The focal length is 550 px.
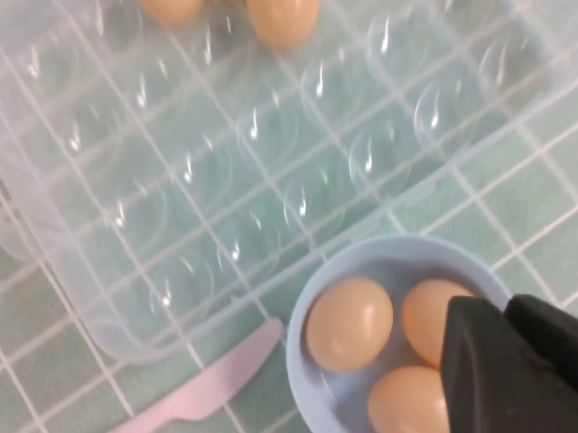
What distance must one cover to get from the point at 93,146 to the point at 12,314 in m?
0.113

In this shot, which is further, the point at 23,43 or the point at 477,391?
the point at 23,43

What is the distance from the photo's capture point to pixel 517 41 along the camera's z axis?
0.342m

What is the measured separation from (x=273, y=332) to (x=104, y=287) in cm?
10.6

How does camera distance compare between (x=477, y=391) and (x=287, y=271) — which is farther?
(x=287, y=271)

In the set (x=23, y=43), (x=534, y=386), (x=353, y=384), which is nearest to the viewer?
(x=534, y=386)

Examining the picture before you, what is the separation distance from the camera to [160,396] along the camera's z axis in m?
0.320

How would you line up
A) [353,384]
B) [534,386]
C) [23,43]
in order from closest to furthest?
[534,386] → [353,384] → [23,43]

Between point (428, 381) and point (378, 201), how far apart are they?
108mm

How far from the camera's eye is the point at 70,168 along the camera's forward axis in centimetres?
34.8

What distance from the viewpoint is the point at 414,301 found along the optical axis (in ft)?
0.978

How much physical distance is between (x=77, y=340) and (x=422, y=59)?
0.889 feet

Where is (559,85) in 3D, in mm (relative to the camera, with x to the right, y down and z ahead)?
(163, -83, 336)

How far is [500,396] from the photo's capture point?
0.254 feet

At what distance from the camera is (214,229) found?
0.334m

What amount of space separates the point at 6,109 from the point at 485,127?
302mm

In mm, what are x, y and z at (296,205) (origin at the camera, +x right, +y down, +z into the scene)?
(4, -10, 334)

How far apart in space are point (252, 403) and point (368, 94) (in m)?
0.198

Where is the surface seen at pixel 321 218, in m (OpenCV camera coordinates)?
(0.019, -0.002, 0.331)

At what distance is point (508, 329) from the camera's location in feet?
0.321

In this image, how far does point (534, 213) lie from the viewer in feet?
1.057

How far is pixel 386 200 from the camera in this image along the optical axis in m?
0.331

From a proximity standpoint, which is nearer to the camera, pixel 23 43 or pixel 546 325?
pixel 546 325
